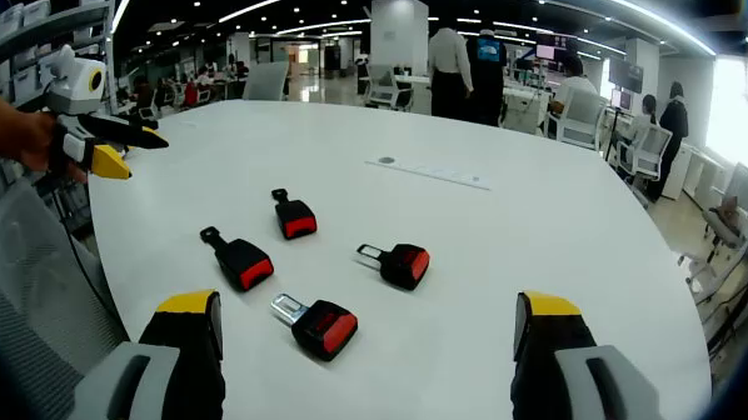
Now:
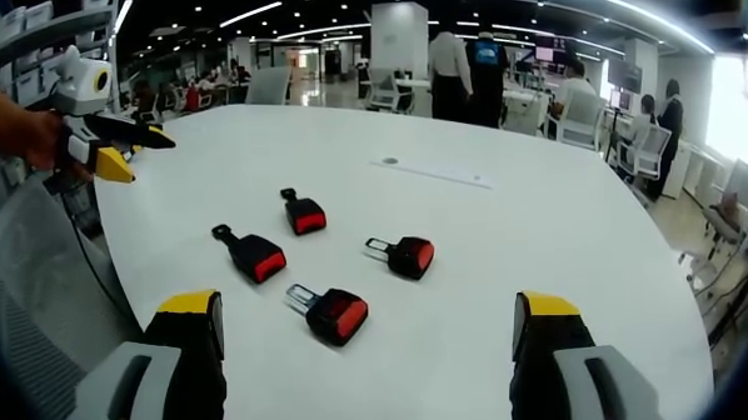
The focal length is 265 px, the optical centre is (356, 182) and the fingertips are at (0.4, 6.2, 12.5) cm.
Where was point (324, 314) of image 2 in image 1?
[310, 328]
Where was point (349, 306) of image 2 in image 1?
[337, 321]
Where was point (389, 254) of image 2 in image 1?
[382, 262]
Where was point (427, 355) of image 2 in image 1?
[419, 370]
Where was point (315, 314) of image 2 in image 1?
[301, 328]
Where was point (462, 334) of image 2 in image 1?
[456, 346]
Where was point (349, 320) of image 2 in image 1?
[336, 335]
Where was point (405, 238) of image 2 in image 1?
[399, 245]
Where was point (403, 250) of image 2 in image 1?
[396, 259]
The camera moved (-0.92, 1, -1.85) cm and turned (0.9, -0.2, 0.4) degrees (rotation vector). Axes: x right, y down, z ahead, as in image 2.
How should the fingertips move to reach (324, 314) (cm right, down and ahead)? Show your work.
Match in image 1: (310, 328)
Lens distortion: too large to triangulate
Depth: about 22.8 cm
Right of the camera: about -3.1 cm
Down from the camera: about 12.6 cm
Offset = (right, down, depth) - fingertips = (-3.1, 12.6, 22.8) - (0.4, 6.2, 12.5) = (-3.5, 6.4, 10.3) cm
Between the fingers? no
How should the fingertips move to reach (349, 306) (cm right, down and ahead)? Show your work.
Match in image 1: (337, 321)
Lens distortion: too large to triangulate
Depth: about 23.6 cm
Right of the camera: about -0.7 cm
Down from the camera: about 12.1 cm
Offset = (right, down, depth) - fingertips = (-0.7, 12.1, 23.6) - (0.4, 6.2, 12.5) = (-1.1, 5.9, 11.1) cm
Between the fingers? no
